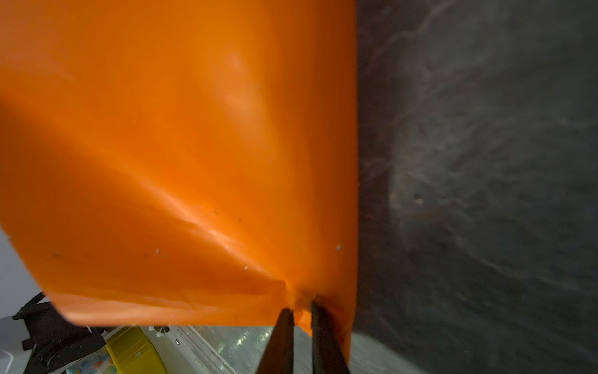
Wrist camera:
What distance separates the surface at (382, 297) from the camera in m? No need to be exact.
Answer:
The surface at (382, 297) sits about 0.08 meters away.
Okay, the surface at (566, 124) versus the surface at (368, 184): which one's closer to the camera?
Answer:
The surface at (566, 124) is nearer the lens.
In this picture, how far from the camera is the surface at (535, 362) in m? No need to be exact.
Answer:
0.06 meters, roughly.
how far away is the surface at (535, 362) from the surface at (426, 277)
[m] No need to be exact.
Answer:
Around 0.03 meters, point to point.
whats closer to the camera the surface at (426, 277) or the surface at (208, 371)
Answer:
The surface at (426, 277), it seems.
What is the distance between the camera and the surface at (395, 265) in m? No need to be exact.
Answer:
Looks like 0.07 meters.
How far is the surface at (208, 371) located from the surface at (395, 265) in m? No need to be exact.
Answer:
About 0.36 meters.
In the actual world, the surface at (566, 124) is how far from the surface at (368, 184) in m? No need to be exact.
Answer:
Looks like 0.04 meters.
